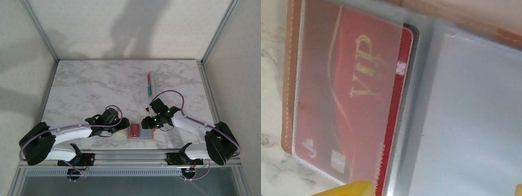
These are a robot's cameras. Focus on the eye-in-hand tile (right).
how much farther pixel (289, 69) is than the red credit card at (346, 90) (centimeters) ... 3.5
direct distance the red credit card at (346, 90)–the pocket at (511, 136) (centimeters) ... 7.4
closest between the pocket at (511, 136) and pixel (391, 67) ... pocket at (511, 136)
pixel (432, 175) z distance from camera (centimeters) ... 13.6
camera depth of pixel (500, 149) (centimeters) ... 11.4
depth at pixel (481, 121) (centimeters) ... 11.5
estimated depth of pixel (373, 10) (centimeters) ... 13.0
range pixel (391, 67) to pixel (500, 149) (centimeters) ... 5.2
